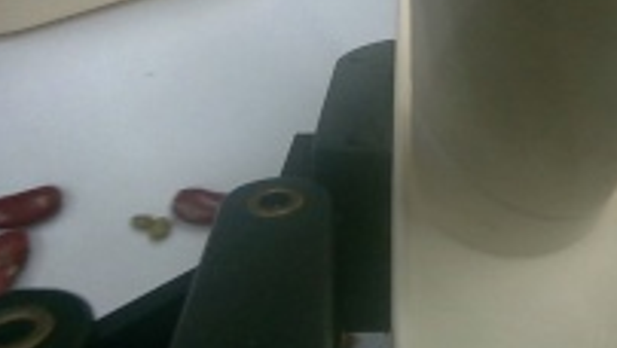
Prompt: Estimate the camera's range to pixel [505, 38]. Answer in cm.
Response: 5.5 centimeters.

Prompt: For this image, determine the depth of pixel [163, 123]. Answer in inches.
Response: Looks like 6.9 inches.

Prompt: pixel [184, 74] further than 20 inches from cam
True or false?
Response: False.

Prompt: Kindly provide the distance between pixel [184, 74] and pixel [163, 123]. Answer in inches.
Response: About 0.6 inches, straight-line.

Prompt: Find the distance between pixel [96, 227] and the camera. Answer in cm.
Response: Somewhere near 16.0 centimeters.

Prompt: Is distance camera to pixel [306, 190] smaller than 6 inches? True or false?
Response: True.

